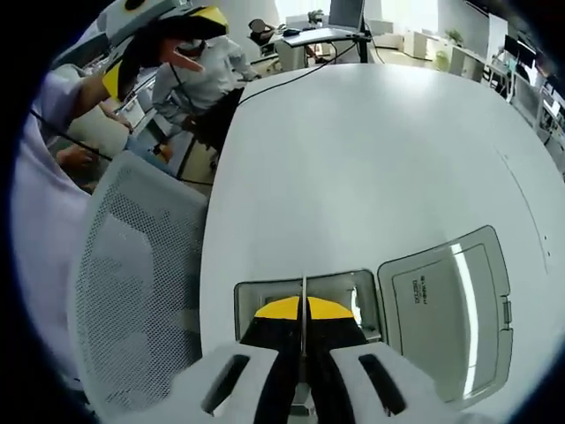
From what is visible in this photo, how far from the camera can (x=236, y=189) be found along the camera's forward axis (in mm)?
258

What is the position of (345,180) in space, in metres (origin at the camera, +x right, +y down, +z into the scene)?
(0.063, -0.044, 0.228)

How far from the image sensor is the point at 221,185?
10.66 inches

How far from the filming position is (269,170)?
0.859 feet

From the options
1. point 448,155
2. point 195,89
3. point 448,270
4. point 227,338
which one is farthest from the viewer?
point 195,89

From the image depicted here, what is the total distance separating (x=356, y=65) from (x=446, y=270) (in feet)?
2.09

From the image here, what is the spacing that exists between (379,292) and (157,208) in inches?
10.75

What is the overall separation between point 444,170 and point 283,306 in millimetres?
278

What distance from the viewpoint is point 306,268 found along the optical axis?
0.18m

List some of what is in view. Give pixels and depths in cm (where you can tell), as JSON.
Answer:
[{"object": "grey lid", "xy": [450, 309]}, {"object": "mesh chair", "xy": [132, 265]}, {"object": "white table", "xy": [380, 159], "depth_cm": 23.5}, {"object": "open grey fixture", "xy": [265, 296]}, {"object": "divider", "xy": [304, 296]}]

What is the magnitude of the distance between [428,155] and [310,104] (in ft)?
0.81

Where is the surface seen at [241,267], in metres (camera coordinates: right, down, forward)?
(-0.063, 0.060, 0.200)

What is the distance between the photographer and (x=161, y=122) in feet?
5.66

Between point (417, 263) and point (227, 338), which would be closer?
point (417, 263)

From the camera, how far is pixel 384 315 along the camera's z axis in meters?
0.11

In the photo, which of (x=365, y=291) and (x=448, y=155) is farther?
(x=448, y=155)

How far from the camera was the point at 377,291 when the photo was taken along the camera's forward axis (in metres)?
0.12

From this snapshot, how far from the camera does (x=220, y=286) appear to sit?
19.4cm
